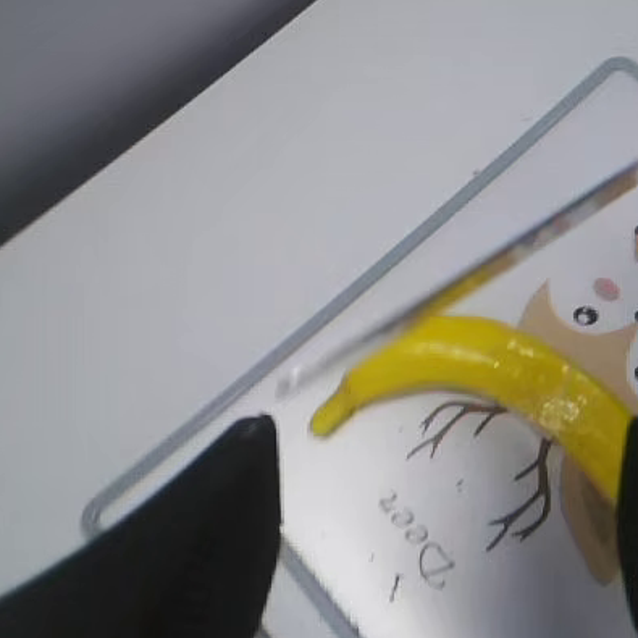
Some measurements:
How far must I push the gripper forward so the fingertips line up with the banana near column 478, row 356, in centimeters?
20.4 centimeters

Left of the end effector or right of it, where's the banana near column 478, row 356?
right

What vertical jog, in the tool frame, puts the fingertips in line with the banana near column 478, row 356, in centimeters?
down 8.2 centimeters

